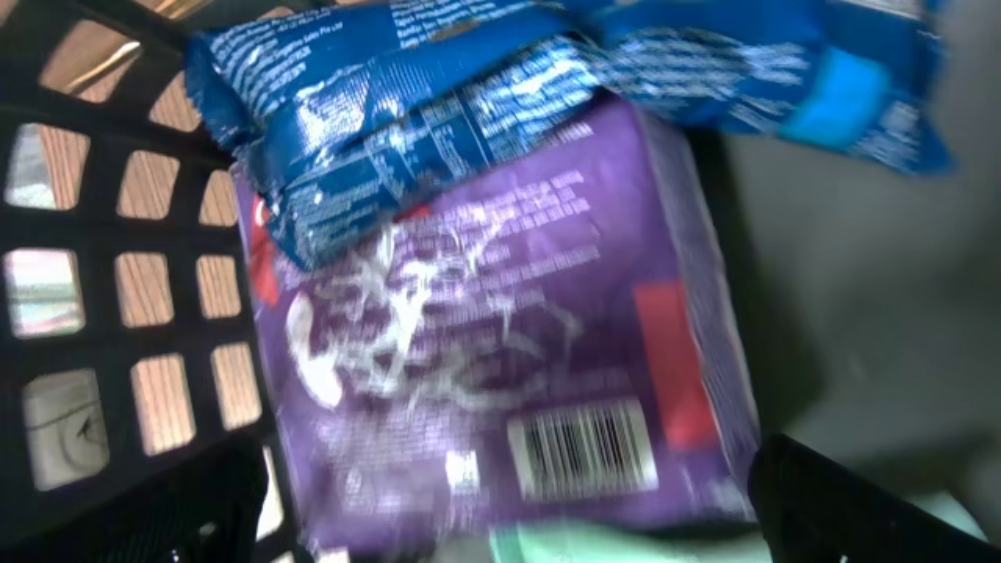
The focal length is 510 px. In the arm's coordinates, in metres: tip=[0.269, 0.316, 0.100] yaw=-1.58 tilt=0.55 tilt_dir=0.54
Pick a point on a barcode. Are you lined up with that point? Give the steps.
Barcode: at (582, 452)
Where the gripper would land: (533, 426)
Error right in the picture ≈ 0.011 m
Error up in the picture ≈ -0.005 m
Picture right, in the arm's axes = (cos(yaw), sin(yaw)) = (cos(-1.58), sin(-1.58)) = (-0.009, -1.000)
Picture up, in the arm's axes = (-sin(yaw), cos(yaw)) = (1.000, -0.009)
Move = error right * picture right + error up * picture up = 0.011 * (-0.009, -1.000) + (-0.005) * (1.000, -0.009) = (-0.005, -0.011) m
Target = tip + move = (0.269, 0.316) + (-0.005, -0.011) = (0.264, 0.305) m
Distance to move = sqrt((-0.005)^2 + (-0.011)^2) = 0.012 m
Lined up (within 0.02 m)? 0.012 < 0.02, so yes
